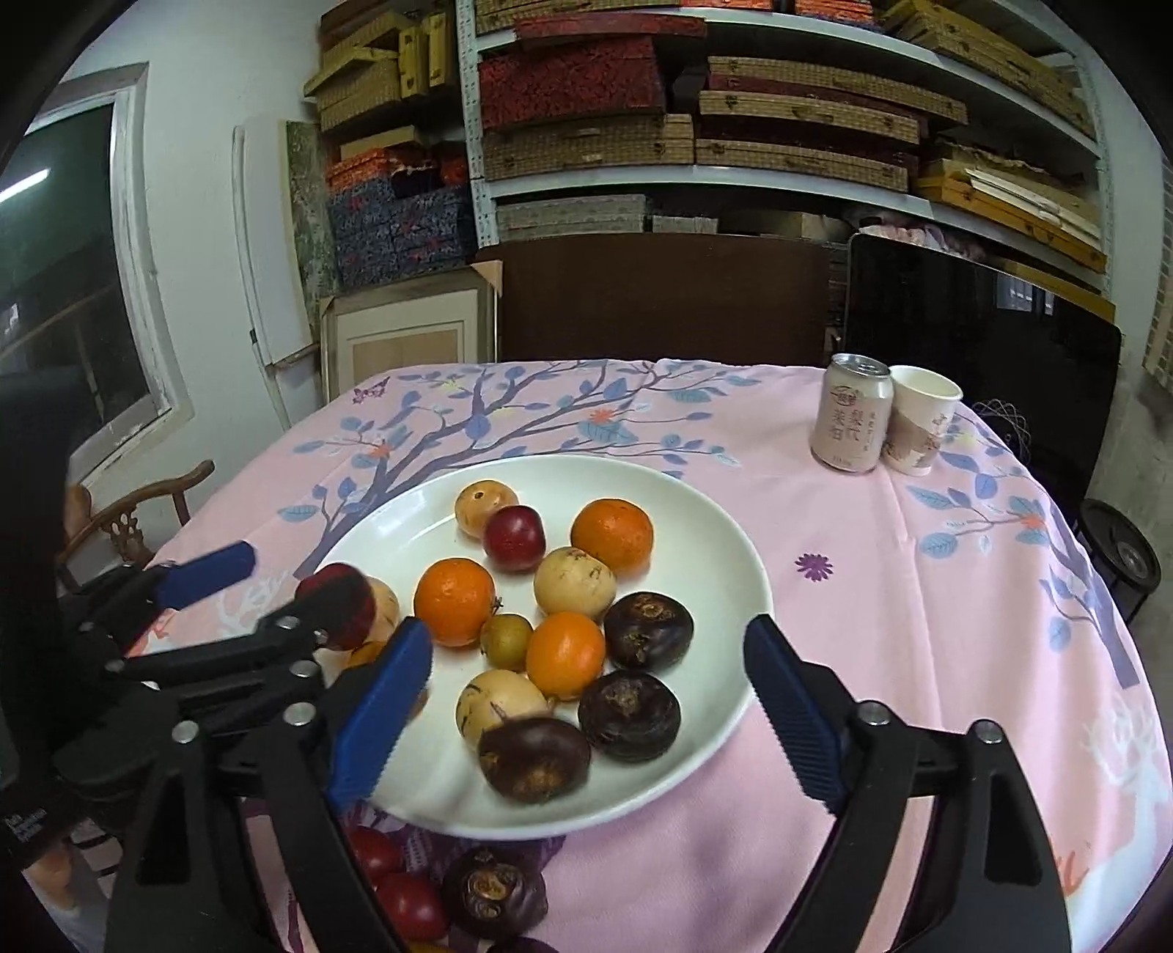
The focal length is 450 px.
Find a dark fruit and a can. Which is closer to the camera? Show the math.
Dark fruit: at (645, 627), depth ≈ 20.1 cm
Can: at (849, 432), depth ≈ 32.2 cm
Comparison: 20.1 < 32.2
Closer to the camera: dark fruit
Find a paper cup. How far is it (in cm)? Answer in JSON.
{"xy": [926, 398], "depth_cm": 28.6}
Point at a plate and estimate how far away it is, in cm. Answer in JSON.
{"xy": [706, 564], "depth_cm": 24.9}
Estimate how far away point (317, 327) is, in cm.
122.9
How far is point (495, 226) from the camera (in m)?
1.045
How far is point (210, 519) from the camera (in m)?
0.337
